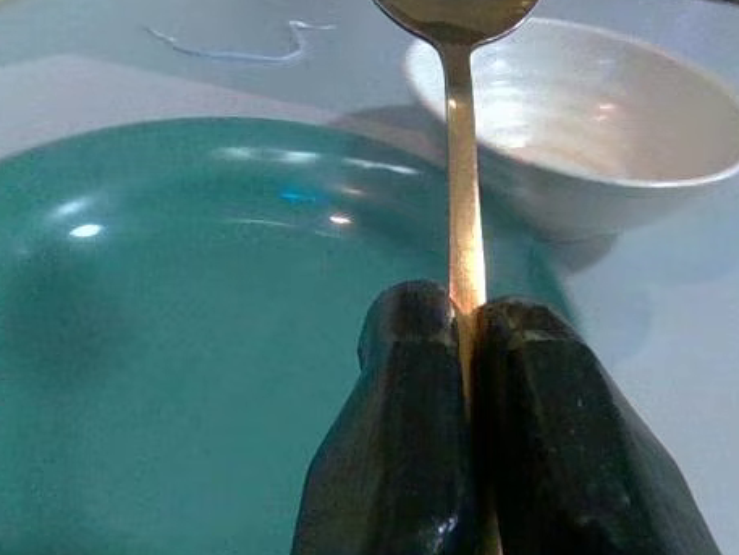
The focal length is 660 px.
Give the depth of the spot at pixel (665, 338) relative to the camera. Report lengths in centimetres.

24 centimetres

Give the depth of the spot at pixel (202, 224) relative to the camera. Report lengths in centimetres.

26 centimetres

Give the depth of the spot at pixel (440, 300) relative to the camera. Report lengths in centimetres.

9 centimetres

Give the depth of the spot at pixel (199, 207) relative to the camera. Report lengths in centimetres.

26 centimetres

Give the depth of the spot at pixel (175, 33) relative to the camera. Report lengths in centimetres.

42 centimetres

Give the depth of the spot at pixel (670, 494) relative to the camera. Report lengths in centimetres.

6 centimetres

